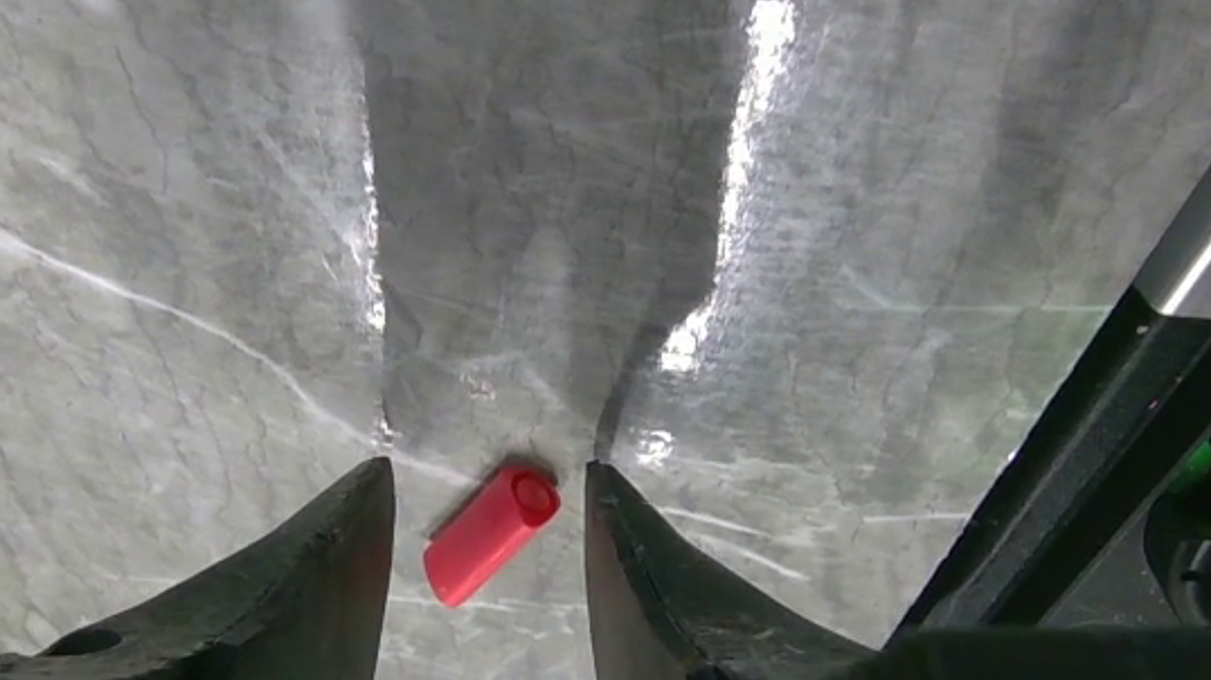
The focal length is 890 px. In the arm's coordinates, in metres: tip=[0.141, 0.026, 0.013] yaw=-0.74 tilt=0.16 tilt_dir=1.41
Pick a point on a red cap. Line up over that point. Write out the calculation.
Red cap: pixel (516, 503)
Spot straight below the gripper: (490, 452)
Offset right in the picture: about 0.005 m
Offset up in the picture: about -0.006 m
Picture right, in the arm's axes = (cos(yaw), sin(yaw)) = (cos(-0.74), sin(-0.74)) = (0.738, -0.674)
Picture up, in the arm's axes = (-sin(yaw), cos(yaw)) = (0.674, 0.738)
Move = offset right * picture right + offset up * picture up = 0.005 * (0.738, -0.674) + (-0.006) * (0.674, 0.738) = (0.000, -0.008) m
Target = tip + move = (0.141, 0.026) + (0.000, -0.008) = (0.141, 0.018) m
Length of the move = sqrt(0.000^2 + (-0.008)^2) = 0.008 m
Lined up before the move (within 0.02 m)? 0.008 < 0.02, so yes
